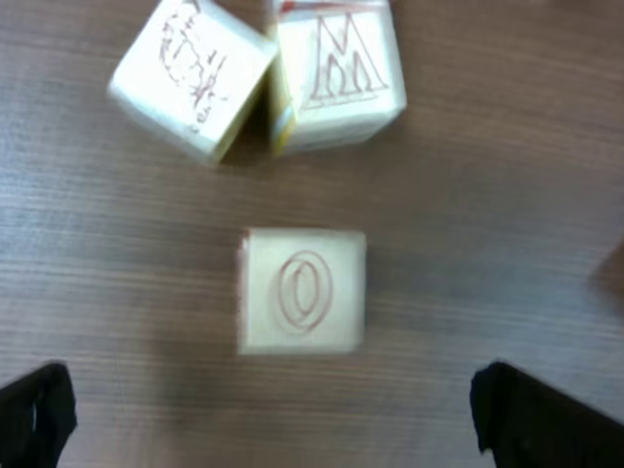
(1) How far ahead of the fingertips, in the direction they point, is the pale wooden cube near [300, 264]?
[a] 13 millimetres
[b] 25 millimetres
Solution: b
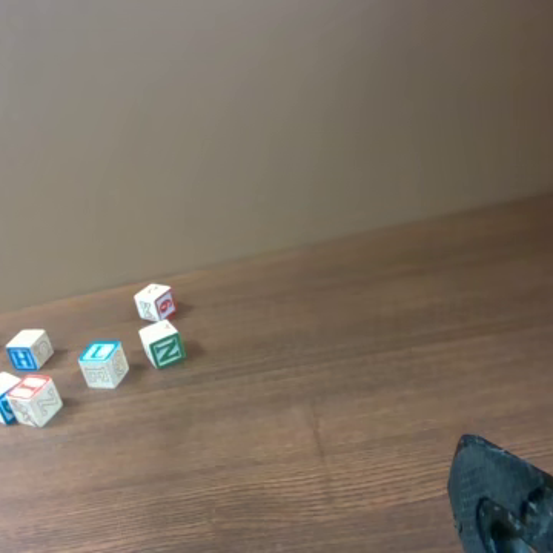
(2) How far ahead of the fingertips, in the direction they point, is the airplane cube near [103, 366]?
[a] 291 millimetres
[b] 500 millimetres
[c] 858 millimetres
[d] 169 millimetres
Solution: a
